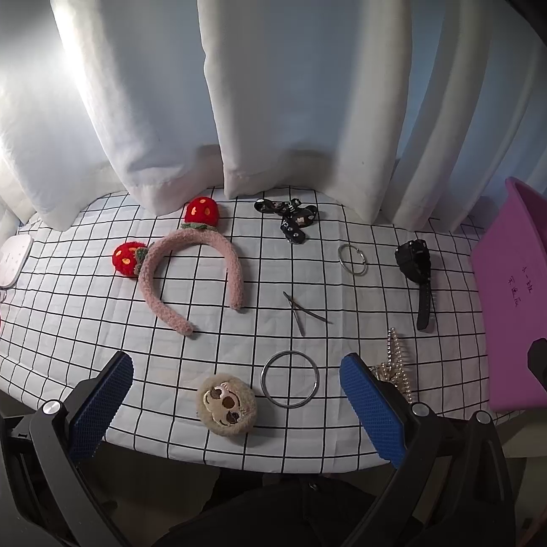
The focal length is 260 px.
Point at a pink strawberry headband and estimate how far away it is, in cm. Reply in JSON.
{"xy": [234, 280], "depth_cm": 34.2}
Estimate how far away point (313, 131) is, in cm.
34.2
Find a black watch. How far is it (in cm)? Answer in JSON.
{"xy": [417, 274], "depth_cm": 31.0}
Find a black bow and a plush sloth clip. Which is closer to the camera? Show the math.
Black bow: pixel (290, 217), depth ≈ 40.0 cm
Plush sloth clip: pixel (227, 404), depth ≈ 25.5 cm
Comparison: 25.5 < 40.0
Closer to the camera: plush sloth clip
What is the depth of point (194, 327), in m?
0.339
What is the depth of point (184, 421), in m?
0.283
